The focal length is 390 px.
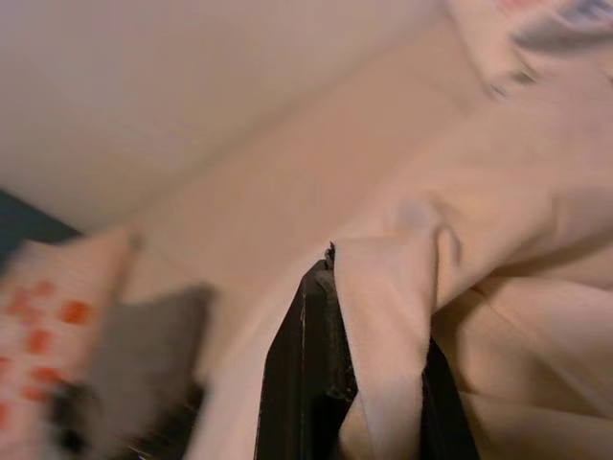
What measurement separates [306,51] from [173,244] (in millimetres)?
515

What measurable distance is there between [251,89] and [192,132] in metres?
0.187

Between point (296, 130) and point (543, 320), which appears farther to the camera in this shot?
point (296, 130)

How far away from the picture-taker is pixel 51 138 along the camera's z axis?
95.6 cm

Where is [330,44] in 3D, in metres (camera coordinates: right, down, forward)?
(0.058, -0.382, 0.842)

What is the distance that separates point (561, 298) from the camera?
88mm

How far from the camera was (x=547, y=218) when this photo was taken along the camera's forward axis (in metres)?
0.088

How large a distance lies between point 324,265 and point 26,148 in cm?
115.7

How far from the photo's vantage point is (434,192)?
4.18 inches

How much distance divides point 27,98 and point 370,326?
1.069 metres

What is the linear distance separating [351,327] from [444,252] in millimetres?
27

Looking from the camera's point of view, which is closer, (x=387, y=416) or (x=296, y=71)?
(x=387, y=416)

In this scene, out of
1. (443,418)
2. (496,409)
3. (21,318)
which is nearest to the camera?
(443,418)

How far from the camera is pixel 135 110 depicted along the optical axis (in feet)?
2.964

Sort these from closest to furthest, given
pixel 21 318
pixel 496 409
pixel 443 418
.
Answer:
1. pixel 443 418
2. pixel 496 409
3. pixel 21 318

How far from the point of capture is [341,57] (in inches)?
33.78

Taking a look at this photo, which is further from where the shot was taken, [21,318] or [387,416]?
[21,318]

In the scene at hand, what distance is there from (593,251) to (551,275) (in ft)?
0.036

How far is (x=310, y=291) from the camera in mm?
72

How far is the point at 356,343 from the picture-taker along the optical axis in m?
0.065

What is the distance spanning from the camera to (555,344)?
85 mm

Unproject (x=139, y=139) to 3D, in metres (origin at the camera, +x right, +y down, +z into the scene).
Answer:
(-0.408, -0.201, 0.961)

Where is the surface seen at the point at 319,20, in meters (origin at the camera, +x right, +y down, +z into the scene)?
(0.032, -0.420, 0.816)
